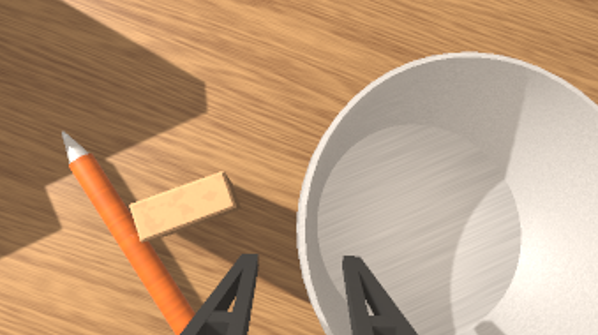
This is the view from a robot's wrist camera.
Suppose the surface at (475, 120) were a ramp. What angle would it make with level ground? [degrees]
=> 69°
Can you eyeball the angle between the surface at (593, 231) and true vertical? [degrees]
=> 11°
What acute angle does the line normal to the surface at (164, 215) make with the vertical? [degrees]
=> 0°
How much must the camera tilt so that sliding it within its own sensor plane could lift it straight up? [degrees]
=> 81°
